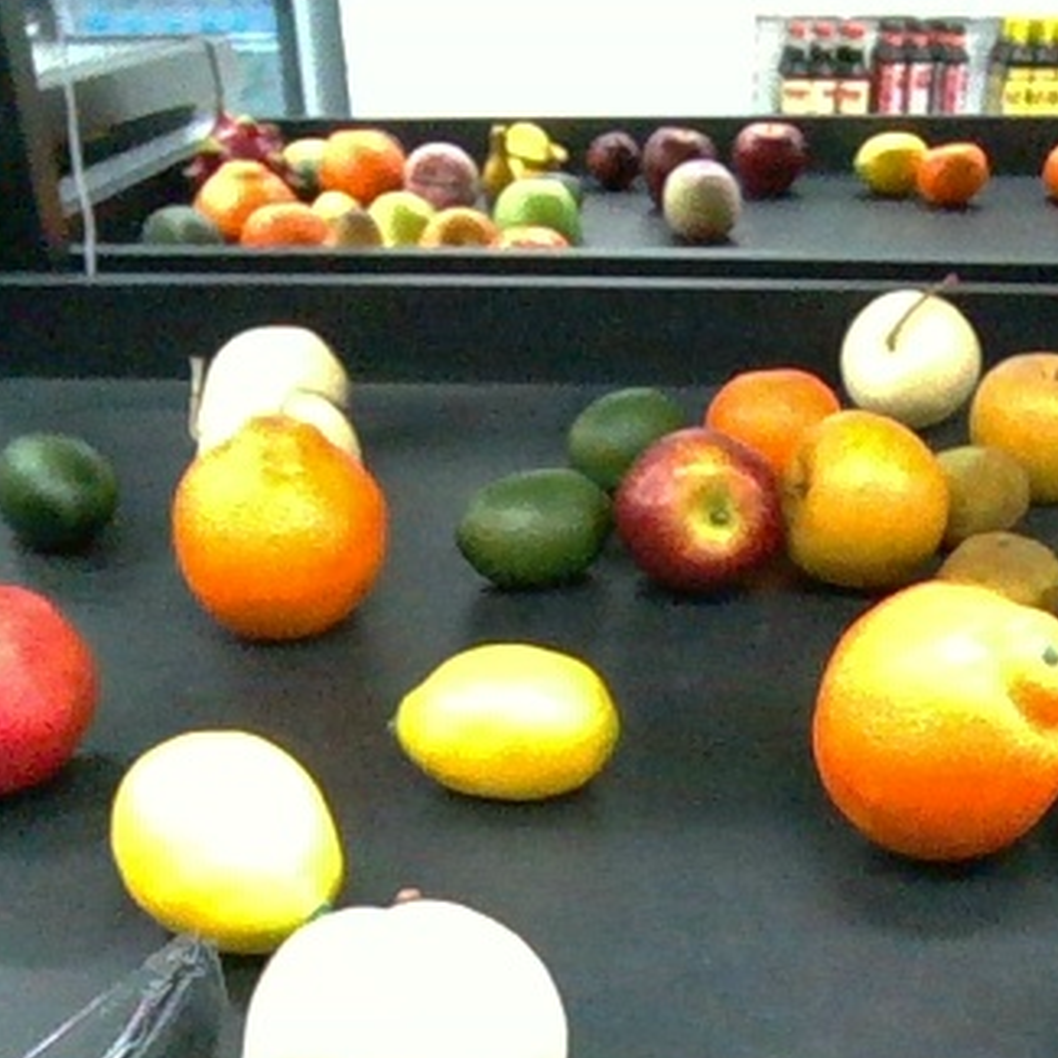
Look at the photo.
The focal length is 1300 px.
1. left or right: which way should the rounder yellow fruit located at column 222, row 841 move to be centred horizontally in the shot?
Right.
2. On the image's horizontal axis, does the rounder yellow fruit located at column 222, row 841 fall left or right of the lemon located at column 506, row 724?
Left.
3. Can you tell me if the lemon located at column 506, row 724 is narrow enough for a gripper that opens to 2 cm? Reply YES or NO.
NO.
